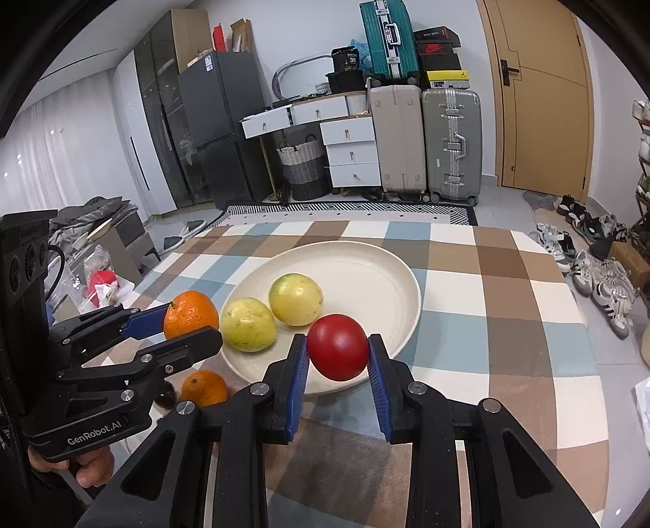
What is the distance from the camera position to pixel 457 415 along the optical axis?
0.068 m

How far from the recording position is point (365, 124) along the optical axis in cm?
128.3

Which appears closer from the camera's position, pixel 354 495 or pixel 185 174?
pixel 354 495

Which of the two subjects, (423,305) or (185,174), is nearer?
(423,305)

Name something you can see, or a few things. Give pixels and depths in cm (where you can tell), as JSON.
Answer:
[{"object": "black bag", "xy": [346, 61]}, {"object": "red fruit", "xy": [339, 352], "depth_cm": 10.4}]

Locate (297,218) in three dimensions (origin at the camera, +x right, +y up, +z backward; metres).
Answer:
(-0.256, 0.403, -1.554)

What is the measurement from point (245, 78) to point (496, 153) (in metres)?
2.118

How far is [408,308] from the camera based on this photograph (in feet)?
0.714

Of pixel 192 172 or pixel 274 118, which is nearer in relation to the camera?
pixel 274 118

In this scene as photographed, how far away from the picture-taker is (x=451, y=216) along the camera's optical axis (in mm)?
1274

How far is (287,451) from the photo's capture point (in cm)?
14.6

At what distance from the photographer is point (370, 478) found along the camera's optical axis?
12.3 cm

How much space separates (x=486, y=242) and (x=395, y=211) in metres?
1.193

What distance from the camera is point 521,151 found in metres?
1.327

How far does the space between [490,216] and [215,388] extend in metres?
1.528

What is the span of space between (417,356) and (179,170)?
2.843 m

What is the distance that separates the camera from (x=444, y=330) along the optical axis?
0.674ft

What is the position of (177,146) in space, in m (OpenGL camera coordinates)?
(-1.630, 1.379, -1.876)
